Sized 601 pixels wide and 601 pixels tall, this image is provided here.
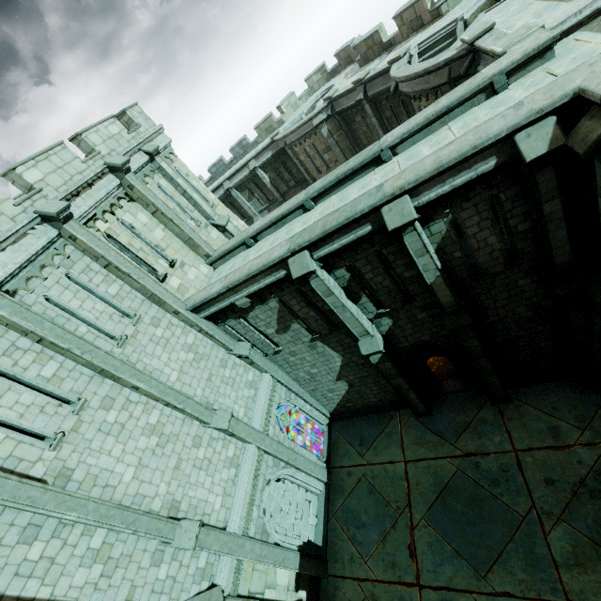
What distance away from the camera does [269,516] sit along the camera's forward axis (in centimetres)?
1199

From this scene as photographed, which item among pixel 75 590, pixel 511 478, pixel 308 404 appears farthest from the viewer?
pixel 308 404

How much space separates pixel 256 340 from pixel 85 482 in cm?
728

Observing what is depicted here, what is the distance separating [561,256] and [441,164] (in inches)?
176

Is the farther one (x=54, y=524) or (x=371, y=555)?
(x=371, y=555)

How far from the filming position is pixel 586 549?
347 inches

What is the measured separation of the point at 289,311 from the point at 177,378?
15.8 feet

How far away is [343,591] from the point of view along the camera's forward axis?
38.6ft

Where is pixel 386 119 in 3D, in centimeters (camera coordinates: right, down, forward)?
(579, -1217, 2023)

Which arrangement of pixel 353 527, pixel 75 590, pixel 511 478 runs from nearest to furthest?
pixel 75 590 < pixel 511 478 < pixel 353 527

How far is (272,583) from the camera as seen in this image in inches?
420

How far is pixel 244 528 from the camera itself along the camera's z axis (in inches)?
406

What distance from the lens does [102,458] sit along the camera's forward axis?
8.38 m

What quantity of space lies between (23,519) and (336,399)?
12.1 metres

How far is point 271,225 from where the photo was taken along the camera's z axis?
12.5 m

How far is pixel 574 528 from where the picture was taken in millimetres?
9211

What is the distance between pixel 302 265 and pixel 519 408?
10.5 meters

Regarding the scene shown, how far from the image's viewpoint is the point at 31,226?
880 centimetres

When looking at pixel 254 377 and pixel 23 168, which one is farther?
pixel 254 377

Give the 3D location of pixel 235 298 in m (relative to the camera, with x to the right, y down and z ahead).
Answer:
(-2.44, -0.09, 11.23)

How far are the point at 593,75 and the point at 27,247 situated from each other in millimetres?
13915

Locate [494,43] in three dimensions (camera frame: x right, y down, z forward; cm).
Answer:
(623, -825, 965)

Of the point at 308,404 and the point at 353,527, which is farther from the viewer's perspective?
the point at 308,404
